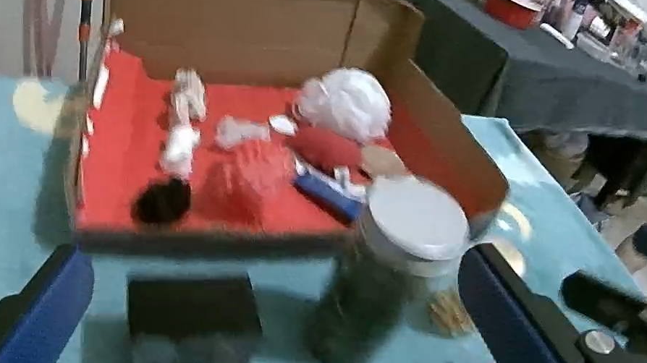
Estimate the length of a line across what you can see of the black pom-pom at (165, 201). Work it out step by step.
Real size ≈ 4.3 cm
Edge pixels: (134, 201), (191, 201)
Size in pixels = 191 − 134 = 57 px
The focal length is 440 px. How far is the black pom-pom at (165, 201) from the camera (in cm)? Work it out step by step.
Depth = focal length × real size / size in pixels = 440 × 4.3 / 57 = 33.2 cm
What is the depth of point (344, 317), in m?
0.232
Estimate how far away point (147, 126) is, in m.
0.425
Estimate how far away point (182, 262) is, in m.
0.304
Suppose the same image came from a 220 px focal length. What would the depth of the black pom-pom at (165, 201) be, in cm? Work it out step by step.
Depth = focal length × real size / size in pixels = 220 × 4.3 / 57 = 16.6 cm
